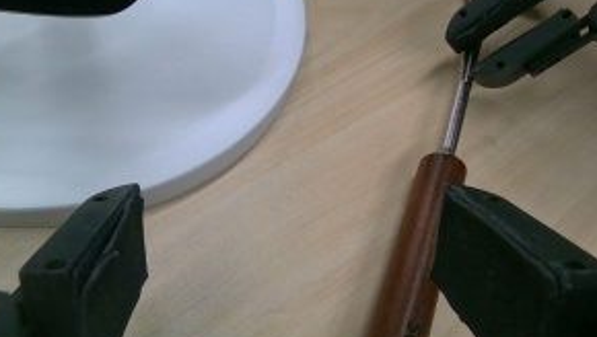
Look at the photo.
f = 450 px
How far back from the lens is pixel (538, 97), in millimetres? Along the camera's viewing axis, pixel (538, 97) is 235mm out.
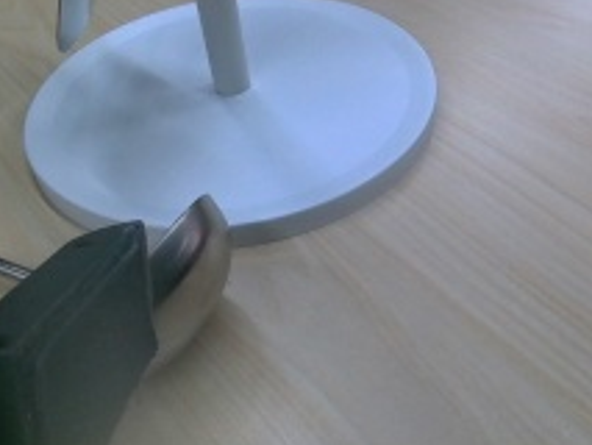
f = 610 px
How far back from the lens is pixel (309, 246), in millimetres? Along the camera's viewing axis, pixel (309, 246) is 245mm out.
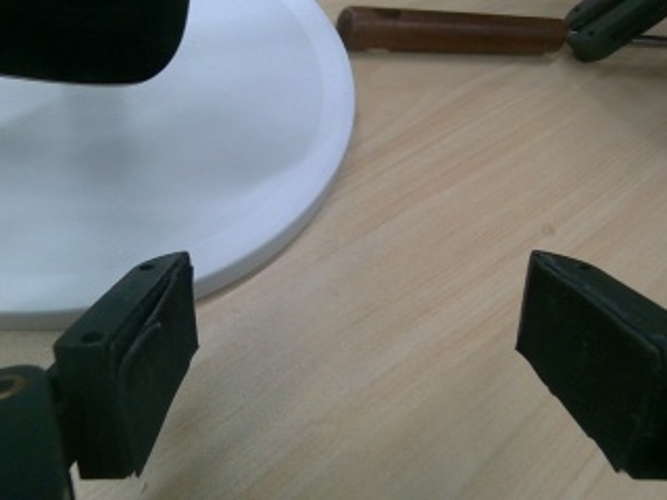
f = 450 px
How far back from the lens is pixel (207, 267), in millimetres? Along the camera's viewing axis, pixel (207, 267) is 136mm out.
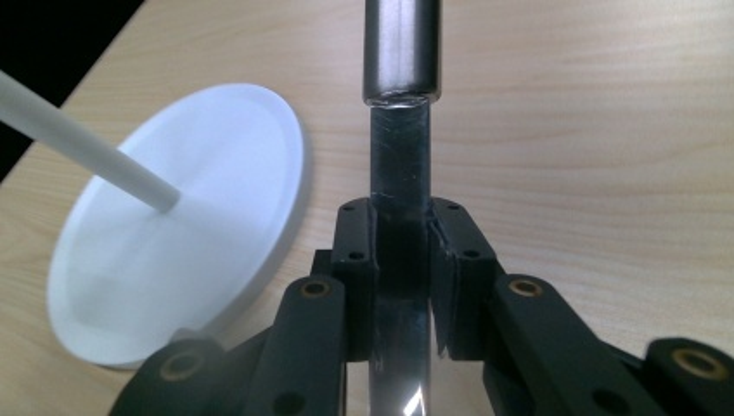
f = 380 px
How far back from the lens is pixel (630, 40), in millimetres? Along the camera's viewing axis, pixel (630, 40) is 195mm out.
